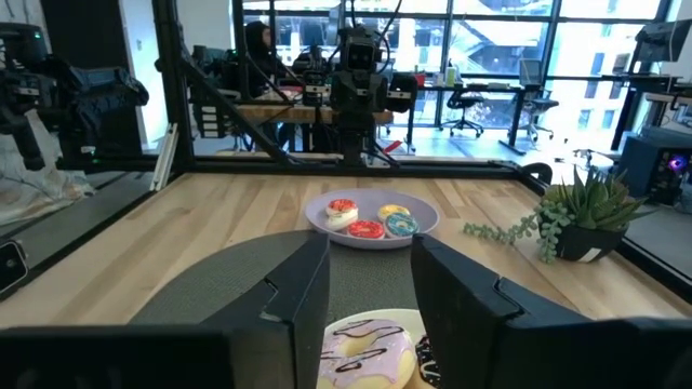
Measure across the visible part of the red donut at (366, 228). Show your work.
Real size ≈ 4.8 cm
Edges: (348, 229), (384, 229)
Size in the image = 384 − 348 = 36 px
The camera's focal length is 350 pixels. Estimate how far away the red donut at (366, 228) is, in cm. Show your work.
Distance = focal length × real size ÷ size in the image = 350 × 4.8 ÷ 36 = 46.7 cm
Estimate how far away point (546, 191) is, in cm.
48.8
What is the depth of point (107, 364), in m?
0.035
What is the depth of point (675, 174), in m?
2.972
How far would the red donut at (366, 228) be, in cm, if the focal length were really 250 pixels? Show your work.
Distance = focal length × real size ÷ size in the image = 250 × 4.8 ÷ 36 = 33.3 cm
